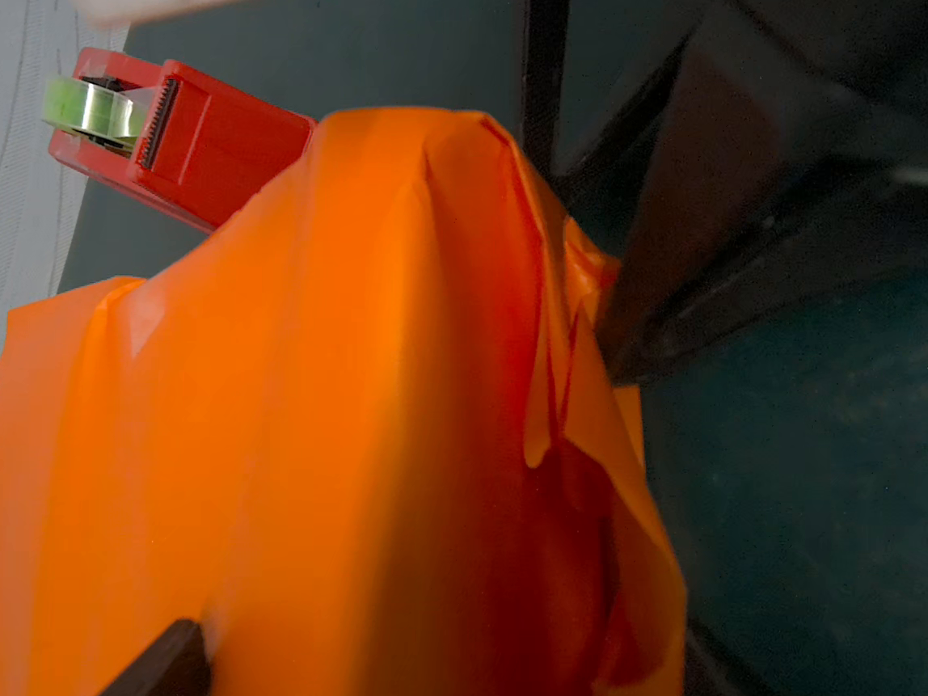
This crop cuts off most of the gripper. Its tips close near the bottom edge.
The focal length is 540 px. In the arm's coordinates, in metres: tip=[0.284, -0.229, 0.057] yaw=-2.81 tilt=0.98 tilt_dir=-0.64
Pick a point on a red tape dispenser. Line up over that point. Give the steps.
Red tape dispenser: pixel (170, 136)
Spot straight below the gripper: (430, 662)
Gap right in the image ≈ -0.114 m
Gap up in the image ≈ 0.148 m
Image right, in the arm's axes = (cos(yaw), sin(yaw)) = (cos(-2.81), sin(-2.81)) = (-0.946, -0.326)
Image up, in the arm's axes = (-sin(yaw), cos(yaw)) = (0.326, -0.946)
Move = gap right * image right + gap up * image up = -0.114 * (-0.946, -0.326) + 0.148 * (0.326, -0.946) = (0.156, -0.103) m
Target = tip + move = (0.284, -0.229) + (0.156, -0.103) = (0.440, -0.332) m
Length of the move = sqrt(0.156^2 + (-0.103)^2) = 0.187 m
Lined up to begin with (within 0.02 m)? 0.187 >= 0.02, so no
